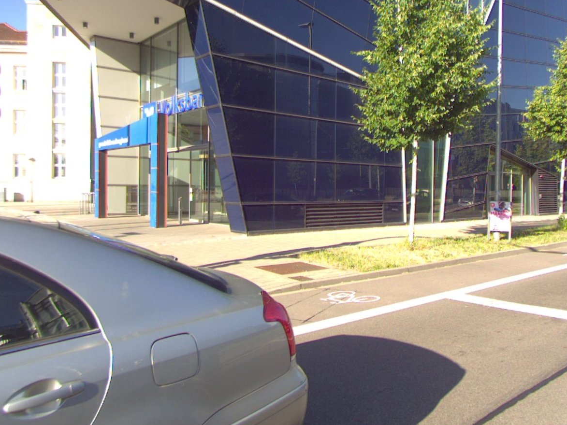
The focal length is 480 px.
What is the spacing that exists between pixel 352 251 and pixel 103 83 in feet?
54.2

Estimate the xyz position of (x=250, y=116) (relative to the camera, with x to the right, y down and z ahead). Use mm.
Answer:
(-983, -2736, 14057)

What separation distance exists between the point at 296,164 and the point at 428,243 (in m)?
4.70

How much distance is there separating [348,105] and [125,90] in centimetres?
1199

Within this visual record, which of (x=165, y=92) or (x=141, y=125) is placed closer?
(x=141, y=125)

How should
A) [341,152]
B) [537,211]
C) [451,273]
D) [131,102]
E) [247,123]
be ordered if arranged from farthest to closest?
[537,211]
[131,102]
[341,152]
[247,123]
[451,273]

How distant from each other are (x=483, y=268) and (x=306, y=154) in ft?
23.0

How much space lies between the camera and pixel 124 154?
23151 millimetres

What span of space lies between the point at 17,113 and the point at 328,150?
33.1 m

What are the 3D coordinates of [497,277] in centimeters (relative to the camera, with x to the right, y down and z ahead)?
(389, 113, 885)

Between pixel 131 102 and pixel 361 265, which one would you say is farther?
pixel 131 102

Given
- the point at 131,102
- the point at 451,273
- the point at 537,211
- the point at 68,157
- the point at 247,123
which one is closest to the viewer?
the point at 451,273

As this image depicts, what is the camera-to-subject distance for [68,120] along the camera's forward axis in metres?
37.8

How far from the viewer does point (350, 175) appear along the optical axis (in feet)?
55.3

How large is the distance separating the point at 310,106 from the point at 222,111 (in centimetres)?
339

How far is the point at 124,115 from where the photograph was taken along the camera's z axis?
23.0 meters

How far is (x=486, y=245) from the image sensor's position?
12.9 m

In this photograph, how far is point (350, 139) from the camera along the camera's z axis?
16.9 meters

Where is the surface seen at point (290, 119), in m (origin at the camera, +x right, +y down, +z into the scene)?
(0.22, -2.84, 15.02)

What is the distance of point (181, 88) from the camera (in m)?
20.3

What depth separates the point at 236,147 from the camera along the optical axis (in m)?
13.7

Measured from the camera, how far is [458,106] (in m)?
11.5
